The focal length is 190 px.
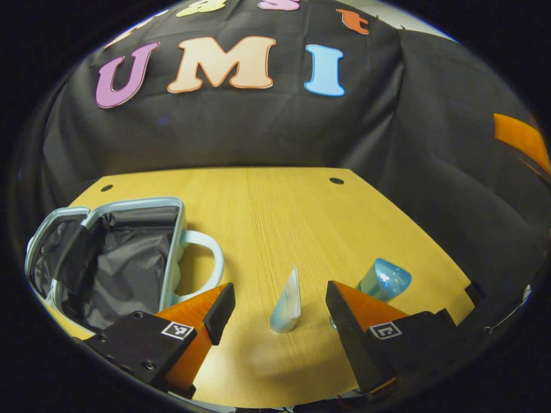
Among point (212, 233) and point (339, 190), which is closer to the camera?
point (212, 233)

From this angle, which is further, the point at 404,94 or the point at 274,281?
the point at 404,94

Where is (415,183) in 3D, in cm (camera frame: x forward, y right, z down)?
(67.3, 65.2, -12.6)

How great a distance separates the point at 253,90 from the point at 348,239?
0.573 m

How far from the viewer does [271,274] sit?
0.274 meters

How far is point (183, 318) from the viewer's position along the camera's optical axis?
77 mm

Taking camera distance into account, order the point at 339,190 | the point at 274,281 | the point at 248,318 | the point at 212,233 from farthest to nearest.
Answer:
the point at 339,190 > the point at 212,233 > the point at 274,281 > the point at 248,318

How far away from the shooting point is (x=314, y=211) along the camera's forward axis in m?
0.441

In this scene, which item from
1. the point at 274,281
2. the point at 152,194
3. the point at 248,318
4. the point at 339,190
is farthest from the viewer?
the point at 339,190

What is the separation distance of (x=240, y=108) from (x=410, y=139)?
2.354 ft

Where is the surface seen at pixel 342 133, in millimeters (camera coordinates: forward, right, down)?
(653, 269, -338)

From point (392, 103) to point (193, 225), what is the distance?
92.5 cm

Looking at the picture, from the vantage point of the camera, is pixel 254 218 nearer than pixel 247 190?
Yes

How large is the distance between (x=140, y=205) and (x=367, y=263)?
0.450 metres

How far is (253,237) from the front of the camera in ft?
1.135

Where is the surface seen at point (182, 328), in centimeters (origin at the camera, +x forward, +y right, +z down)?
(6.1, -4.6, 6.7)

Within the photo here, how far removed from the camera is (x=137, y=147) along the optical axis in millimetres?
494

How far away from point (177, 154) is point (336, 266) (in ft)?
2.048

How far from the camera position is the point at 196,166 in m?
0.615

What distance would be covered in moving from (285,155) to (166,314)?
26.71 inches

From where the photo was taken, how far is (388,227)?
0.410 m

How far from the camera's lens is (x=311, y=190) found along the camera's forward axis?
540 mm

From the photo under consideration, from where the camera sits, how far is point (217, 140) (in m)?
0.576
